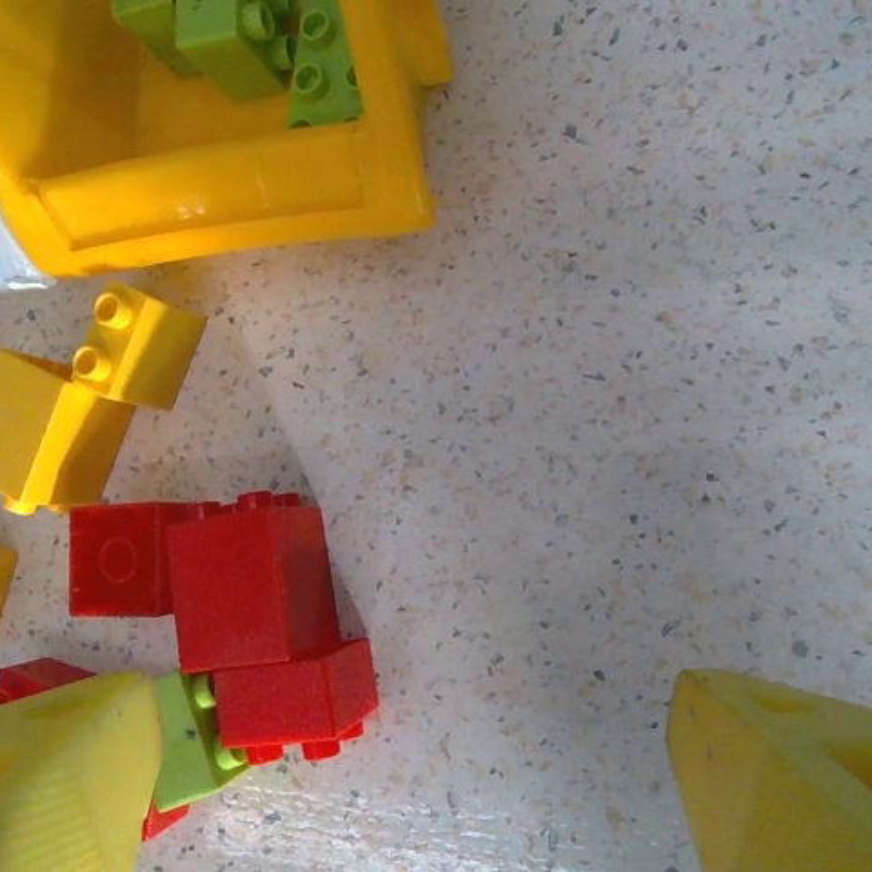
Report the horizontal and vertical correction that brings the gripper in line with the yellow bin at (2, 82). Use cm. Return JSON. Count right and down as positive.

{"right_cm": -10.8, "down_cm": -7.5}

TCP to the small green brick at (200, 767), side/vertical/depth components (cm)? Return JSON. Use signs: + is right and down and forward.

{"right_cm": -5.2, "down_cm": 7.9, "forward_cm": 5.5}

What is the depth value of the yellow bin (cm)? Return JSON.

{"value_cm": 18.6}

